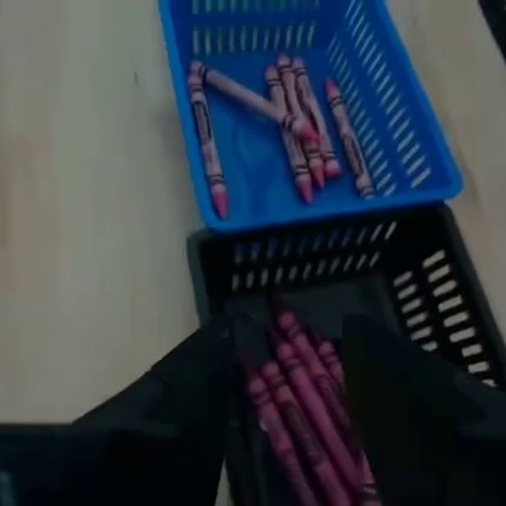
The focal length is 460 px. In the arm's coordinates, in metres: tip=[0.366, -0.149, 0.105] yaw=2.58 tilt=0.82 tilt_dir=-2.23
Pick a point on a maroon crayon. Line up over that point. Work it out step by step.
Maroon crayon: pixel (269, 415)
Where the gripper would land: (252, 405)
Error right in the image ≈ 0.007 m
Error up in the image ≈ -0.005 m
Image right, in the arm's axes = (cos(yaw), sin(yaw)) = (cos(2.58), sin(2.58)) = (-0.846, 0.533)
Image up, in the arm's axes = (-sin(yaw), cos(yaw)) = (-0.533, -0.846)
Move = error right × image right + error up × image up = 0.007 × (-0.846, 0.533) + (-0.005) × (-0.533, -0.846) = (-0.003, 0.008) m
Target = tip + move = (0.366, -0.149) + (-0.003, 0.008) = (0.363, -0.141) m
Distance to move = √((-0.003)² + 0.008²) = 0.009 m
Lined up before the move (within 0.02 m)? 0.009 < 0.02, so yes
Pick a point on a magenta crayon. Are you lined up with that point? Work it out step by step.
Magenta crayon: pixel (274, 85)
Where the gripper would land: (252, 405)
Error right in the image ≈ 0.010 m
Error up in the image ≈ 0.178 m
Image right, in the arm's axes = (cos(yaw), sin(yaw)) = (cos(2.58), sin(2.58)) = (-0.846, 0.533)
Image up, in the arm's axes = (-sin(yaw), cos(yaw)) = (-0.533, -0.846)
Move = error right × image right + error up × image up = 0.010 × (-0.846, 0.533) + 0.178 × (-0.533, -0.846) = (-0.103, -0.145) m
Target = tip + move = (0.366, -0.149) + (-0.103, -0.145) = (0.263, -0.294) m
Distance to move = √((-0.103)² + (-0.145)²) = 0.178 m
Lined up (within 0.02 m)? 0.178 ≥ 0.02, so no
